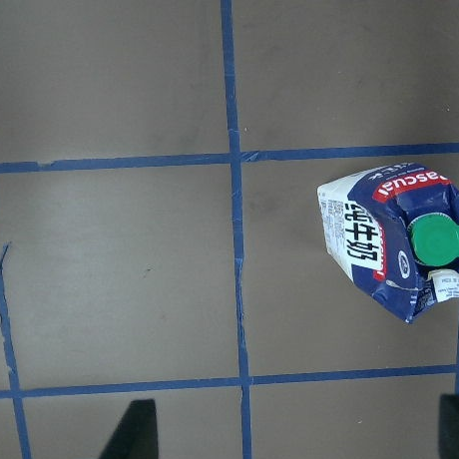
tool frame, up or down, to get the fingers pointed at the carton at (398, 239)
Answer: up
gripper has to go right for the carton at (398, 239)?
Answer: yes
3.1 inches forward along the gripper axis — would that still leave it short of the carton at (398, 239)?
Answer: yes
